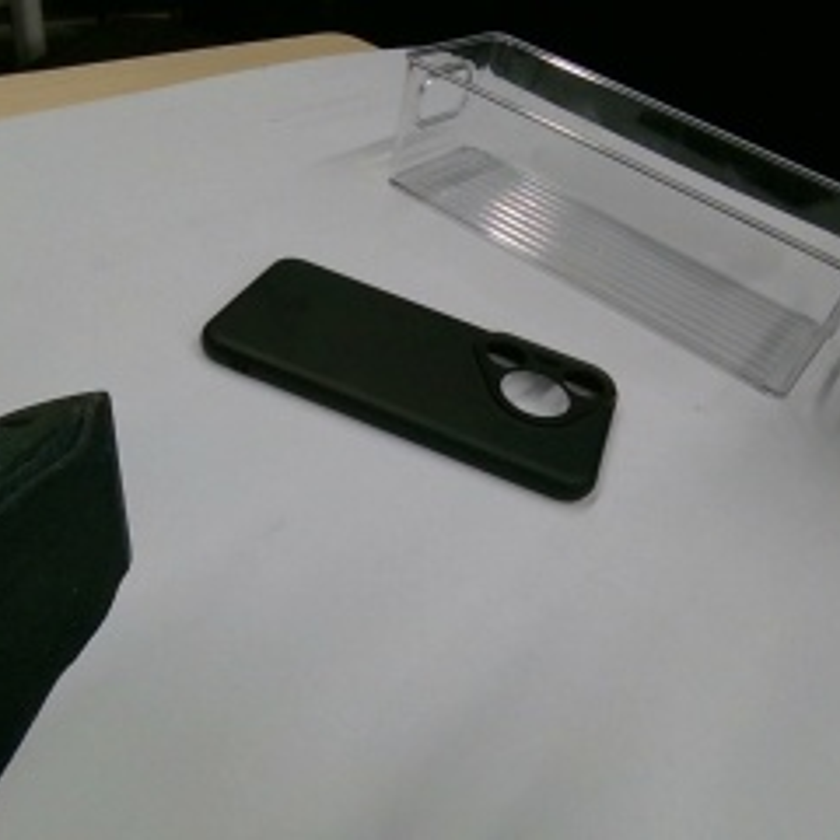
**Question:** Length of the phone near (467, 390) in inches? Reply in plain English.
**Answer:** 6.3 inches.

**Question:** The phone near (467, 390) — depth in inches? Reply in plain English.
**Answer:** Approximately 12.0 inches.

